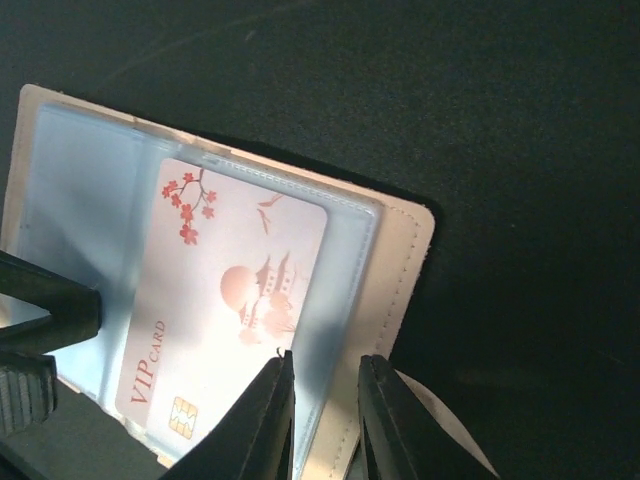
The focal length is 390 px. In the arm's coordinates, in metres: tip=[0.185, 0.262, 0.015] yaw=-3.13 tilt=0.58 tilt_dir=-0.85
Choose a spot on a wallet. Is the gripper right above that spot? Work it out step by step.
Wallet: at (227, 257)
Where the gripper would land: (335, 370)
Error right in the picture ≈ -0.031 m
Error up in the picture ≈ 0.028 m
Picture right, in the arm's axes = (cos(yaw), sin(yaw)) = (cos(-3.13), sin(-3.13)) = (-1.000, -0.012)
Picture up, in the arm's axes = (-sin(yaw), cos(yaw)) = (0.012, -1.000)
Move = error right × picture right + error up × picture up = -0.031 × (-1.000, -0.012) + 0.028 × (0.012, -1.000) = (0.031, -0.028) m
Target = tip + move = (0.185, 0.262) + (0.031, -0.028) = (0.216, 0.234) m
Distance to move = √(0.031² + (-0.028)²) = 0.042 m
Lined up (within 0.02 m)? 0.042 ≥ 0.02, so no
